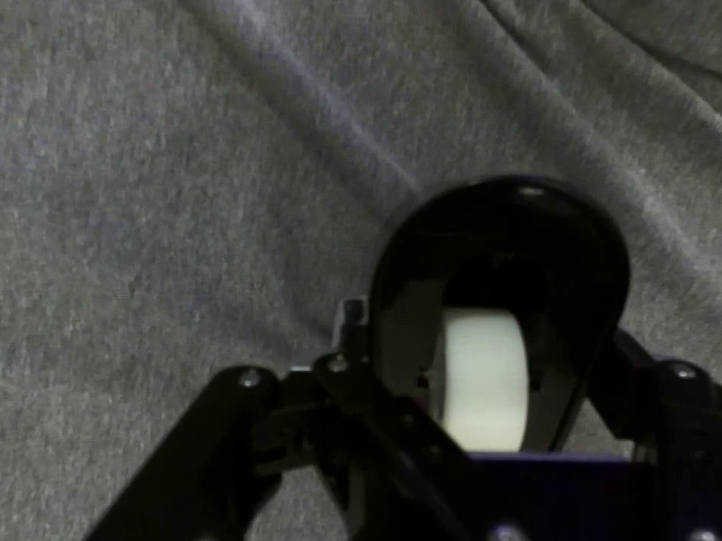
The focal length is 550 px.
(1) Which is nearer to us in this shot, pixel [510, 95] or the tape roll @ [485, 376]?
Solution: Closer: the tape roll @ [485, 376]
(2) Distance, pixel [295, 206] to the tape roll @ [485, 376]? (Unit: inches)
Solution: About 3.7 in apart.
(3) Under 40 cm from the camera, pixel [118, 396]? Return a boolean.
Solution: True
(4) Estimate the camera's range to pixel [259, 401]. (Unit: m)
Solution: Maybe 0.107 m.
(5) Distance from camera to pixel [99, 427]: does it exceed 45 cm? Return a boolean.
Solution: False
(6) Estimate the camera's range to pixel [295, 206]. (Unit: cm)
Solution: Roughly 20.1 cm from the viewpoint.
